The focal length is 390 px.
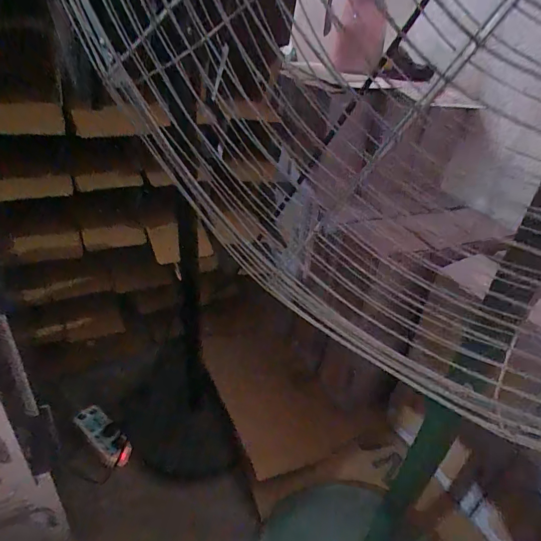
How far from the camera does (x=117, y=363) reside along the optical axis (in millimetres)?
1231

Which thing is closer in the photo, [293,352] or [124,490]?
[124,490]

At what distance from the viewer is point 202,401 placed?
48.45 inches

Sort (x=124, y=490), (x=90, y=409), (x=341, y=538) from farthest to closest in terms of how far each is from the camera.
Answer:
(x=90, y=409)
(x=124, y=490)
(x=341, y=538)

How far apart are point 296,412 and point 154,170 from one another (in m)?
0.787

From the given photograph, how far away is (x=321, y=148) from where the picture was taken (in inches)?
10.93

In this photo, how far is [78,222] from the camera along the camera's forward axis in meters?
0.993

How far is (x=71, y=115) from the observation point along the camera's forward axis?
820mm

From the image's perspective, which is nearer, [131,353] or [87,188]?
[87,188]

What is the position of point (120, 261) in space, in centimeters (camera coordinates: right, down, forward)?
(-41.6, -2.4, 109.2)

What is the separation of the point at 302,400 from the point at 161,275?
564mm

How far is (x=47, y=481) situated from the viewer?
0.689m

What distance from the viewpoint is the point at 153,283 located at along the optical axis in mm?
1126

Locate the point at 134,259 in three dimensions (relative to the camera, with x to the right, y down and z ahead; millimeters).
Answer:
(-383, -30, 1104)

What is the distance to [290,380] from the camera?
1.209 meters

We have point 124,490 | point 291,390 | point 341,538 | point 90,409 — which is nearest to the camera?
point 341,538

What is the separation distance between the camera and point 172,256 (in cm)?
104.9

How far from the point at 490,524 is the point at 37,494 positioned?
0.930 meters

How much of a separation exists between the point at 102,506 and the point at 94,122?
84.3 cm

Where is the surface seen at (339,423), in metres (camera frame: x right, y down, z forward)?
(0.198, 0.440, 1.128)

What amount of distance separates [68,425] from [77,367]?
0.254 meters

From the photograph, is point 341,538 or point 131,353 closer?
point 341,538

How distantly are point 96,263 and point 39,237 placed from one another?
150 millimetres
